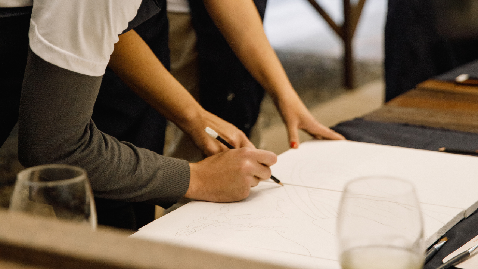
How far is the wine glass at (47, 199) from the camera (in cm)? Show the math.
Opposite edges: (11, 197), (96, 217)
Physical size across the line of sight ≈ 9.2 cm
Size in the image = sqrt((96 - 11)^2 + (217 - 197)^2) = 87 px
Focal length ≈ 980 px
Depth = focal length * physical size / size in the image = 980 * 9.2 / 87 = 103.6 cm
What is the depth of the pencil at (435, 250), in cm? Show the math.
Opposite edges: (446, 237), (424, 262)
Physical size across the line of sight ≈ 4.5 cm
Size in the image = sqrt((446 - 424)^2 + (262 - 237)^2) = 33 px
Depth = focal length * physical size / size in the image = 980 * 4.5 / 33 = 133.6 cm
